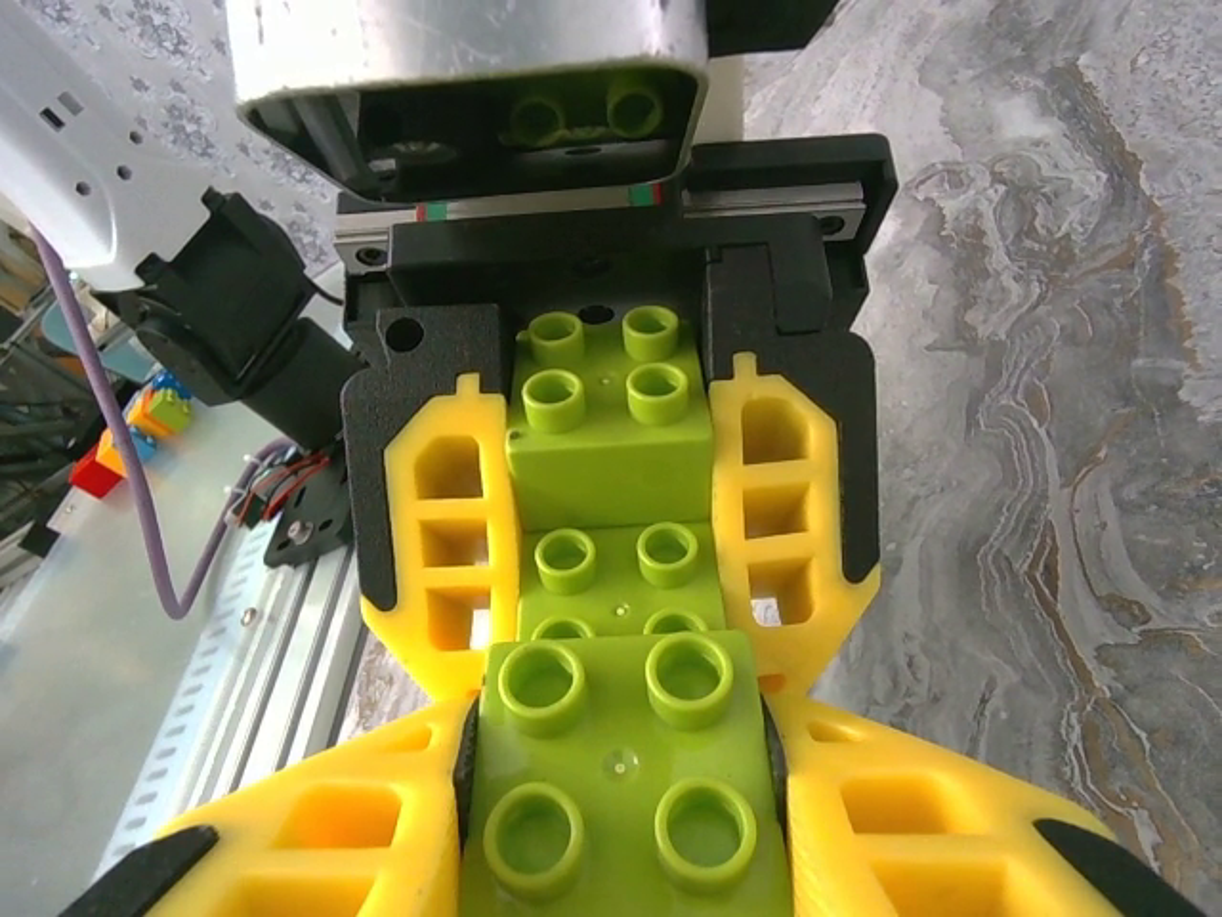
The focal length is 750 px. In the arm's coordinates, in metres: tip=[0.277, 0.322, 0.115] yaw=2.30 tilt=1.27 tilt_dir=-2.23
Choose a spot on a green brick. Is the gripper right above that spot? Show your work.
Green brick: pixel (583, 753)
Spot straight below the gripper: (622, 741)
Error right in the picture ≈ 0.004 m
Error up in the picture ≈ -0.008 m
Picture right, in the arm's axes = (cos(yaw), sin(yaw)) = (cos(2.30), sin(2.30)) = (-0.666, 0.746)
Picture up, in the arm's axes = (-sin(yaw), cos(yaw)) = (-0.746, -0.666)
Move = error right · picture right + error up · picture up = 0.004 · (-0.666, 0.746) + (-0.008) · (-0.746, -0.666) = (0.003, 0.008) m
Goal = tip + move = (0.277, 0.322) + (0.003, 0.008) = (0.280, 0.330) m
Length of the move = √(0.003² + 0.008²) = 0.009 m
Lined up (within 0.02 m)? 0.009 < 0.02, so yes
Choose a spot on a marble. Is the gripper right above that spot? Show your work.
Marble: pixel (1041, 323)
Spot straight below the gripper: (622, 741)
Error right in the picture ≈ 0.090 m
Error up in the picture ≈ 0.142 m
Picture right, in the arm's axes = (cos(yaw), sin(yaw)) = (cos(2.30), sin(2.30)) = (-0.666, 0.746)
Picture up, in the arm's axes = (-sin(yaw), cos(yaw)) = (-0.746, -0.666)
Move = error right · picture right + error up · picture up = 0.090 · (-0.666, 0.746) + 0.142 · (-0.746, -0.666) = (-0.166, -0.027) m
Goal = tip + move = (0.277, 0.322) + (-0.166, -0.027) = (0.111, 0.295) m
Length of the move = √((-0.166)² + (-0.027)²) = 0.168 m
Lined up (within 0.02 m)? 0.168 ≥ 0.02, so no
